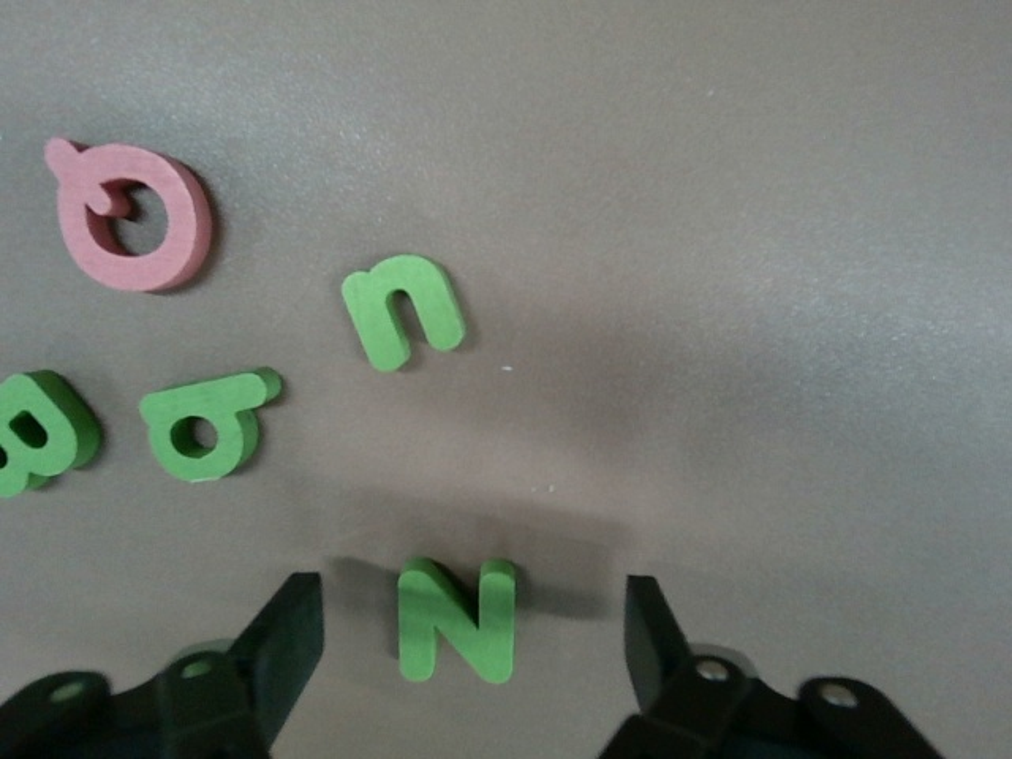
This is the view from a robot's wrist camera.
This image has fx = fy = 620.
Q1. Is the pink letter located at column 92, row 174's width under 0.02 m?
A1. no

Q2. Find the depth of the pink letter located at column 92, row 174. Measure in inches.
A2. 5.4 in

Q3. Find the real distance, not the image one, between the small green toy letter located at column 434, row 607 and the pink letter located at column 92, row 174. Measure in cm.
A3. 13.0 cm

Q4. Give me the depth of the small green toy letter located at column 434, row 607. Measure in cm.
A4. 15.6 cm

